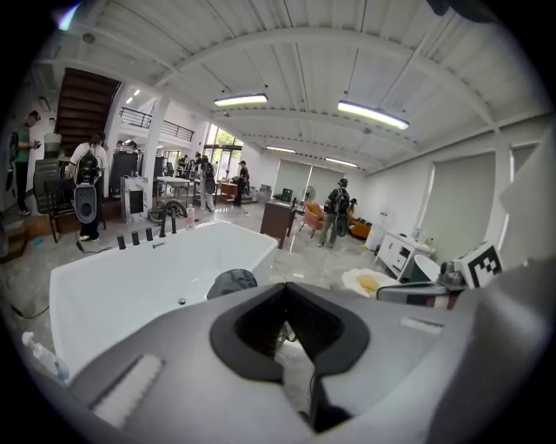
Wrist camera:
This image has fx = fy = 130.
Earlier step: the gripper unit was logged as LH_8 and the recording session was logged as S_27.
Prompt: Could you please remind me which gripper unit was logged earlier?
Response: Gripper unit LH_8.

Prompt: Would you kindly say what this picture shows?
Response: It is a wide-angle view past a gripper of a bright indoor space with a white tub, assorted furniture and several people standing around.

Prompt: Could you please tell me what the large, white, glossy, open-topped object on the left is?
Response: It is a white bathtub.

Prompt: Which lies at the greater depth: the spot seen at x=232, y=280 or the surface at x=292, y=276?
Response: surface at x=292, y=276

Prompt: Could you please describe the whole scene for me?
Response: A fisheye camera looks over a gripper into a spacious room with white walls, a pale arched ceiling and bright strip lights. Several people, some wearing what look like backpacks, stand among tables, chairs and other furniture. A dark staircase is at the far left, and a white cabinet and a black-and-white patterned marker are on the right.

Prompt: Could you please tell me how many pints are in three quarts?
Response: There are six pints in three quarts.

